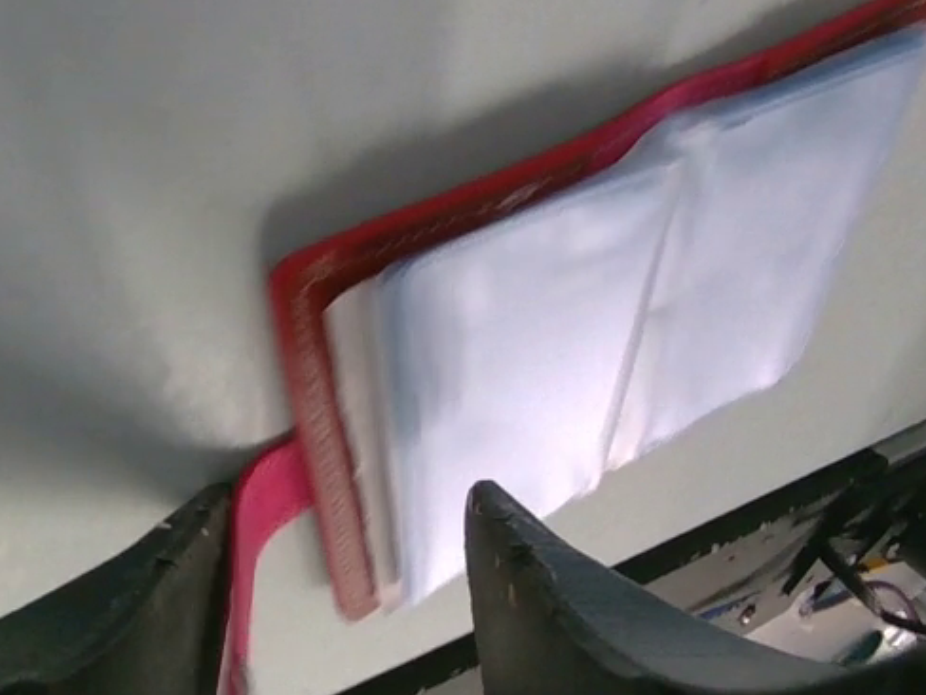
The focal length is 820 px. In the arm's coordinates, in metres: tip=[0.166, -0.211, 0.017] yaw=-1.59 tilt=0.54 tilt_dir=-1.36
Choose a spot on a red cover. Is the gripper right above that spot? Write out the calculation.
Red cover: pixel (325, 268)
Going straight down, the gripper lands at: (330, 480)
Error right in the image ~ 0.001 m
Error up in the image ~ 0.045 m
Image right, in the arm's axes = (cos(yaw), sin(yaw)) = (cos(-1.59), sin(-1.59)) = (-0.019, -1.000)
Image up, in the arm's axes = (-sin(yaw), cos(yaw)) = (1.000, -0.019)
Move = error right * image right + error up * image up = 0.001 * (-0.019, -1.000) + 0.045 * (1.000, -0.019) = (0.045, -0.002) m
Goal = tip + move = (0.166, -0.211) + (0.045, -0.002) = (0.211, -0.213) m
Length of the move = sqrt(0.045**2 + (-0.002)**2) = 0.045 m
Lined up (within 0.02 m)? 0.045 >= 0.02, so no
